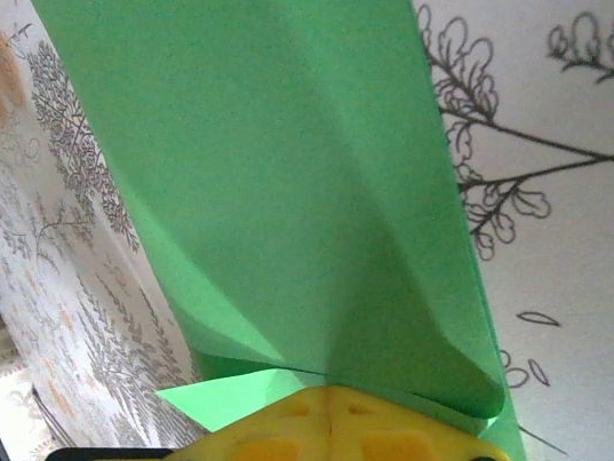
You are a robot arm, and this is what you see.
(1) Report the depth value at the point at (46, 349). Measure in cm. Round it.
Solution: approximately 36 cm
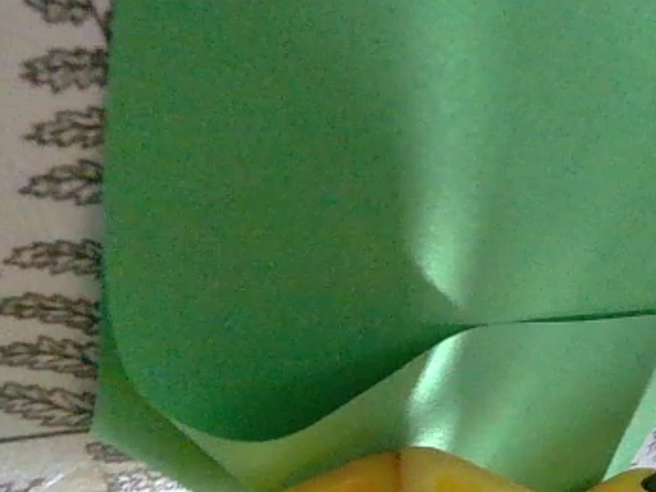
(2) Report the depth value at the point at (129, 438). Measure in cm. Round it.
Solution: approximately 7 cm
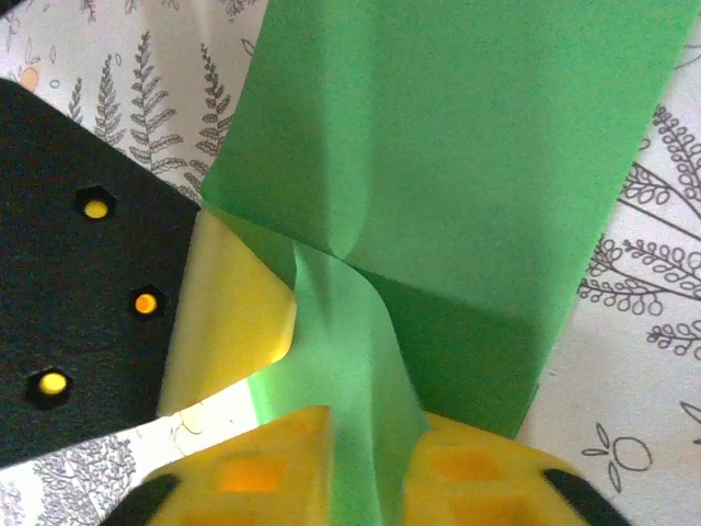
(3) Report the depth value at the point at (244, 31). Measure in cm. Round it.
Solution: approximately 12 cm
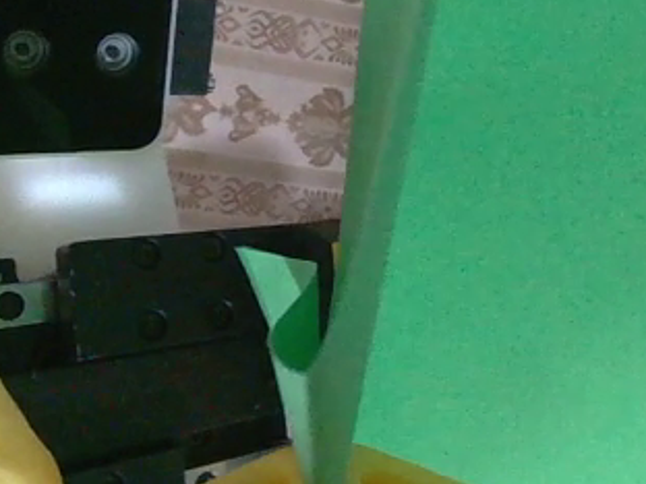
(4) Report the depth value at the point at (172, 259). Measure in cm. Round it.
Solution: approximately 17 cm
